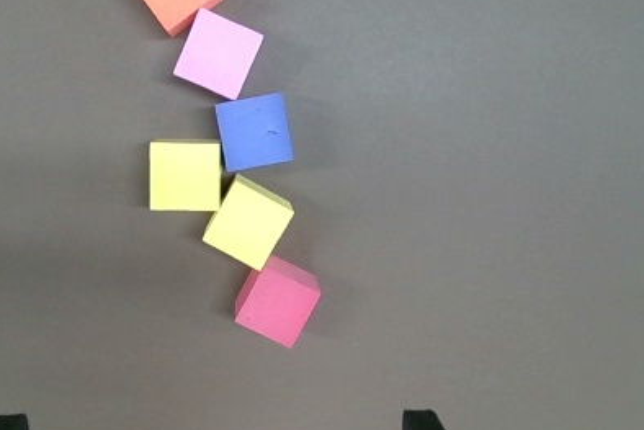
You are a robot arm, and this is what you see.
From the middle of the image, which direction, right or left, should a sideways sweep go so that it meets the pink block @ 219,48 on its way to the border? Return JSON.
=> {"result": "left"}
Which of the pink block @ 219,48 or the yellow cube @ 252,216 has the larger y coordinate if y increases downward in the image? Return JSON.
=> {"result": "the yellow cube"}
